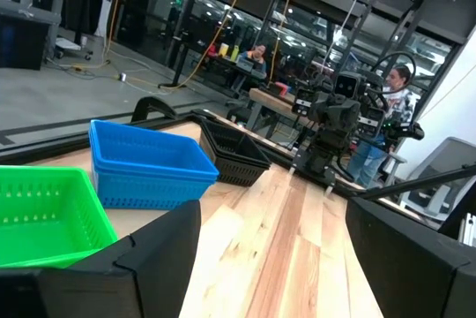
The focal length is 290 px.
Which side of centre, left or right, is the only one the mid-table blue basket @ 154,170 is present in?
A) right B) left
B)
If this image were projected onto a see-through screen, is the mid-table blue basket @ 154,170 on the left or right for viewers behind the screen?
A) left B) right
B)
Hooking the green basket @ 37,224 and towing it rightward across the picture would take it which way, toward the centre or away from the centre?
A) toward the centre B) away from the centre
A)
